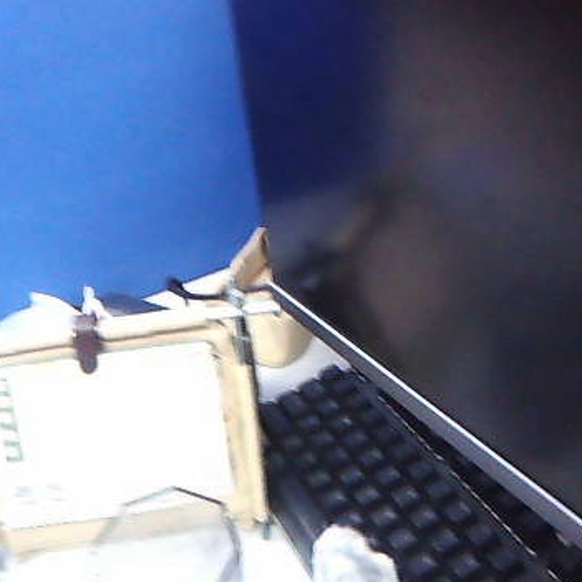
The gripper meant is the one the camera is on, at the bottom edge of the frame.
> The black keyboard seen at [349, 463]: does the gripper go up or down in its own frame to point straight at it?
It's down in the gripper's frame.
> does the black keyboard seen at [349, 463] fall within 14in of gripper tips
no
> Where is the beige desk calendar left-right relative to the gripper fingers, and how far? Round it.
Around 4in left.
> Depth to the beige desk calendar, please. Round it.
20in.
